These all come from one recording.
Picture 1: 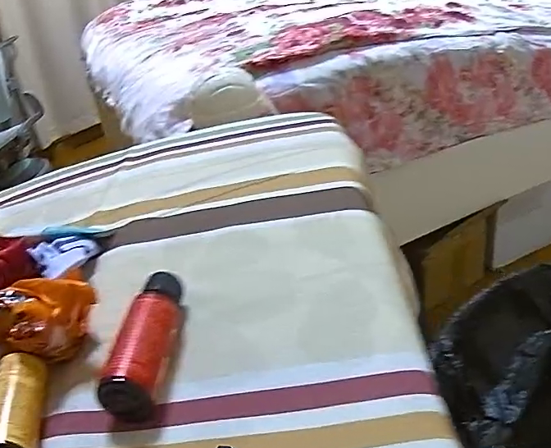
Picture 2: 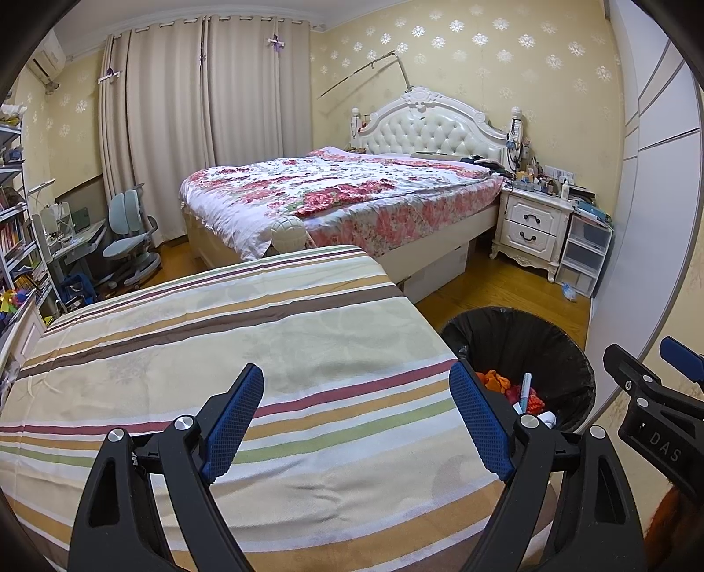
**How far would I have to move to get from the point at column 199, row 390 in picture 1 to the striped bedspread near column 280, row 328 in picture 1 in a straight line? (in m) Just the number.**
0.044

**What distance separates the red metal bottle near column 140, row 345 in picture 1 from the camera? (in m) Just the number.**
0.189

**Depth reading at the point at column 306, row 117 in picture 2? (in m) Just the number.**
2.799

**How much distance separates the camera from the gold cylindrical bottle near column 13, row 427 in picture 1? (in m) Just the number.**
0.164

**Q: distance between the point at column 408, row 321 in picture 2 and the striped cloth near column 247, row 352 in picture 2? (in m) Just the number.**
0.187

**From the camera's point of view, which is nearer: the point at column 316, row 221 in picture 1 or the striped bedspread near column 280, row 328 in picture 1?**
striped bedspread near column 280, row 328 in picture 1

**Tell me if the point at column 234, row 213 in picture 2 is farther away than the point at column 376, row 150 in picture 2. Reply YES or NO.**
NO

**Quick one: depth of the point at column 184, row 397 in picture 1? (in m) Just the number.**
0.186

